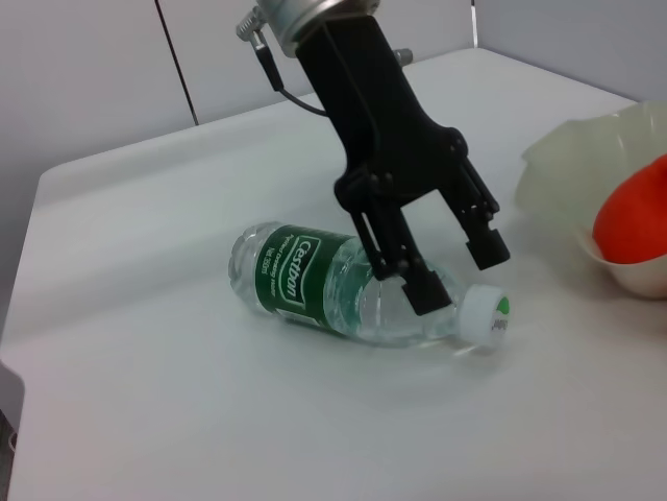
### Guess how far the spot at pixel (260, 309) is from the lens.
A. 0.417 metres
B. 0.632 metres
A

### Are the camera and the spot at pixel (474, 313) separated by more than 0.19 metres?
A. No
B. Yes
B

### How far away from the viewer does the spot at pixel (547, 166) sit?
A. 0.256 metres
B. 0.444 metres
B

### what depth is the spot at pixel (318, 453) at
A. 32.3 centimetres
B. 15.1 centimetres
A

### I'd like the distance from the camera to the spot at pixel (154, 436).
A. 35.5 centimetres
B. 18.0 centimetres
A

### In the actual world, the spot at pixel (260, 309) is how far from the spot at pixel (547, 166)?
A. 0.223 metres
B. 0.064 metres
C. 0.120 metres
A

